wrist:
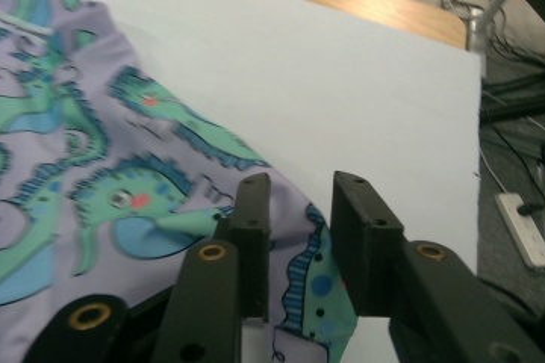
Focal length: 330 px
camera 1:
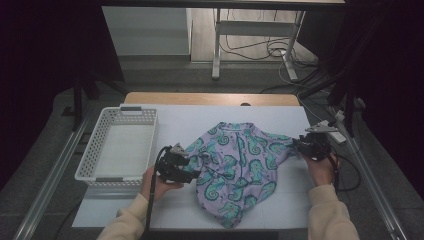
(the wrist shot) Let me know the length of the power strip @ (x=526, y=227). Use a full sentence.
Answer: In real life, the power strip @ (x=526, y=227) is about 0.202 m long.
